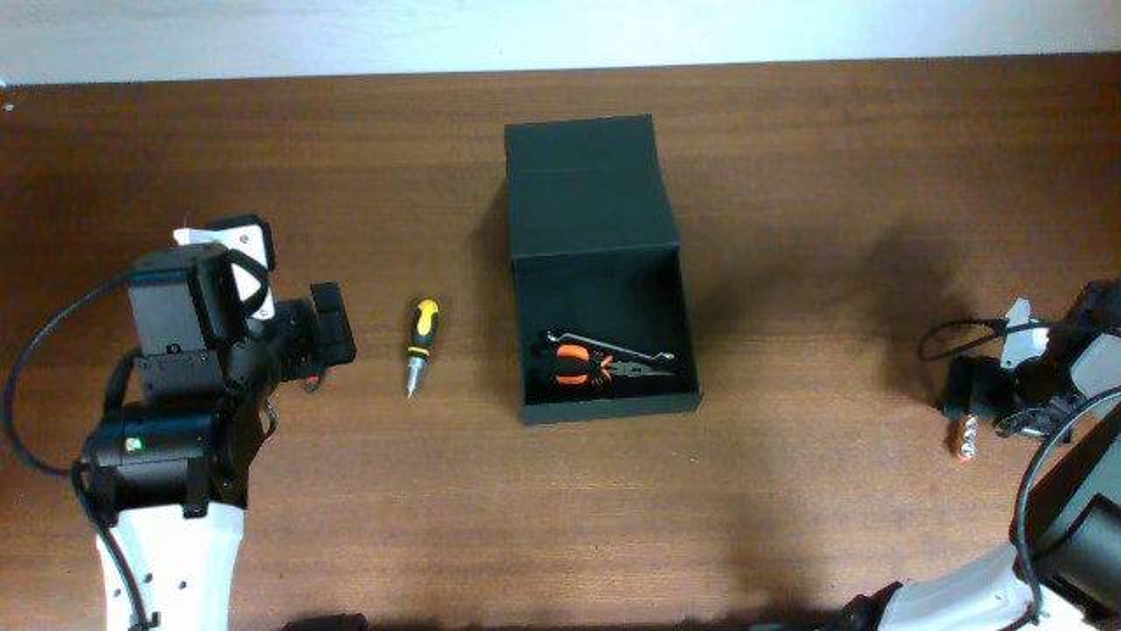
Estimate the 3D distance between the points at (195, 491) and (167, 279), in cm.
12.7
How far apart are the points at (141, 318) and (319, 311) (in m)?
0.174
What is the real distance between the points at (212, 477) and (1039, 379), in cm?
71.2
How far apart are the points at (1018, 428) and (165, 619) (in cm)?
78.9
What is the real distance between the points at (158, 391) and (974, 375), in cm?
75.9
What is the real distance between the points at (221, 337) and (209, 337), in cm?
1.2
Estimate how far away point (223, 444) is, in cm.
45.7
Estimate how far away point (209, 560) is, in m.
0.437
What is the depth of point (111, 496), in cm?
43.7
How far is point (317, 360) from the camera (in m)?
0.627
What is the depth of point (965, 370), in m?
0.854
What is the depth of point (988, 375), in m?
0.832
